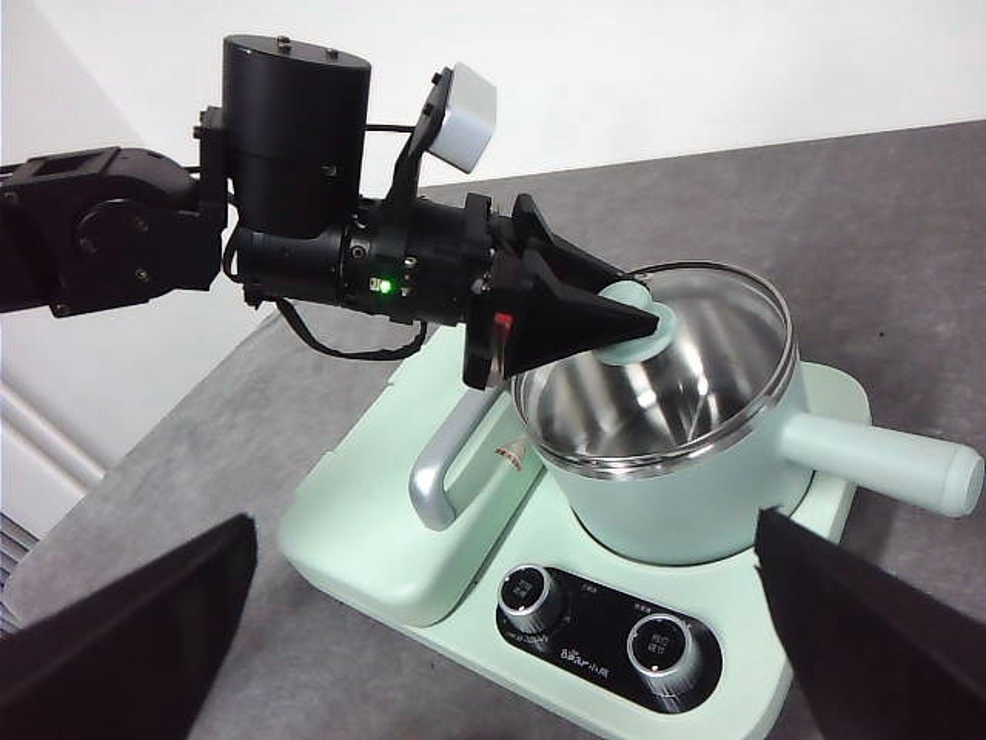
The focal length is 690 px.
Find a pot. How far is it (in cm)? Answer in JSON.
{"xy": [658, 463], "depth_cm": 33.7}
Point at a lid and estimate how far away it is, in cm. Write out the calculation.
Location: (706, 358)
Opposite edges: (561, 467), (770, 284)
Apparent span = sqrt((770 - 561)**2 + (467 - 284)**2) = 278 px
Physical span ~ 15.1 cm
Depth = focal length * physical span / apparent span = 690 * 15.1 / 278 = 37.5 cm
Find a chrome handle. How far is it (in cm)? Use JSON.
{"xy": [429, 497], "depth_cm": 42.4}
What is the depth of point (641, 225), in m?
0.757
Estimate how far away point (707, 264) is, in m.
0.408
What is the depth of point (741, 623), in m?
0.350
